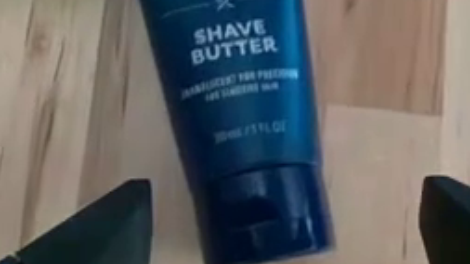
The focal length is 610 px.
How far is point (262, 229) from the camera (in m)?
0.12
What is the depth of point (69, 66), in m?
0.15
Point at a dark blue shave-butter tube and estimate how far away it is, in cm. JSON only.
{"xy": [229, 56], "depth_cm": 13.0}
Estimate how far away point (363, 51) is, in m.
0.15
